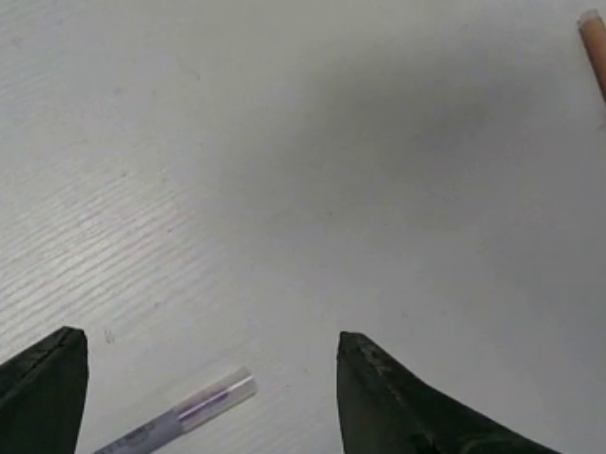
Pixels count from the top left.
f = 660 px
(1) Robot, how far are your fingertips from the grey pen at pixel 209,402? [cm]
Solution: 15.7 centimetres
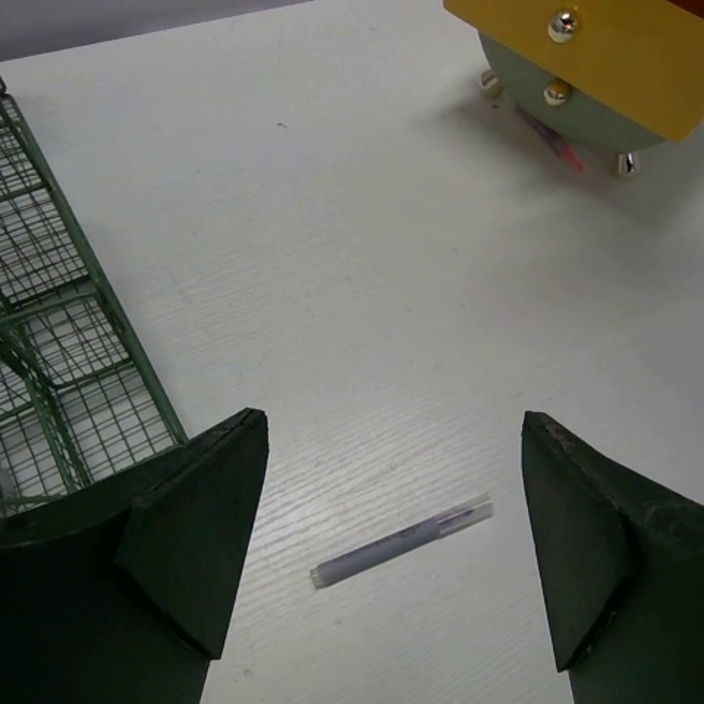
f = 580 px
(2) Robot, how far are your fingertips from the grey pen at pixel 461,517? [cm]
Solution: 23.5 centimetres
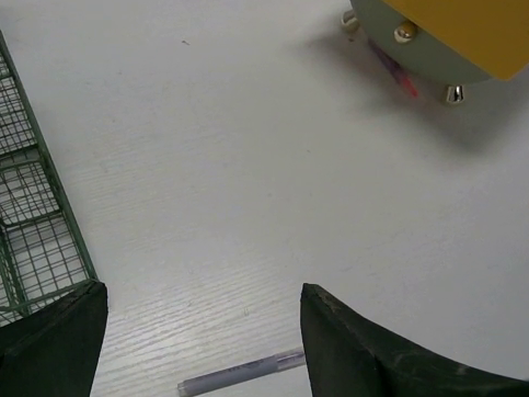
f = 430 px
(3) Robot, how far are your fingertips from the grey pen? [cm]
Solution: 22.7 centimetres
